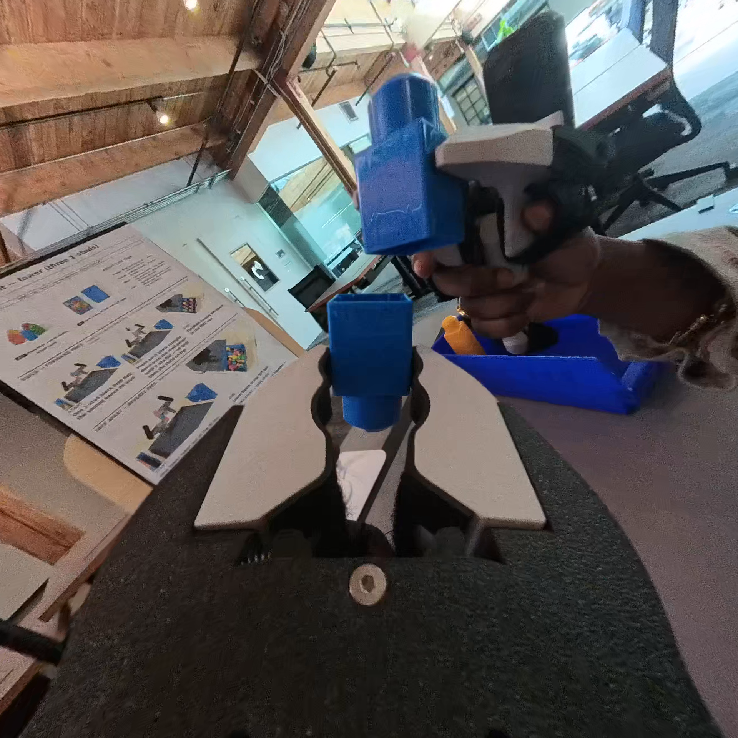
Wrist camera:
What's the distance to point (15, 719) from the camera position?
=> 1.012 m.
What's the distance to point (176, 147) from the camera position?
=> 4.165 m.
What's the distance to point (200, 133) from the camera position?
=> 4.457 m.
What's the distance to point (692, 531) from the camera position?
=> 0.248 m.
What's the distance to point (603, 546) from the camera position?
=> 0.058 m.
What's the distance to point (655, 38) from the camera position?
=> 1.438 m.
